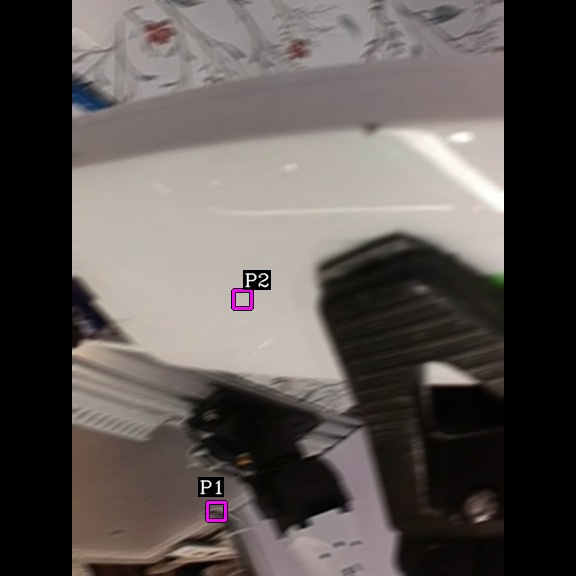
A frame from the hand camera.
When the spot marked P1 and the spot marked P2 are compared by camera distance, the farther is the spot marked P1.
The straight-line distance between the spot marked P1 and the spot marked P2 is 749mm.
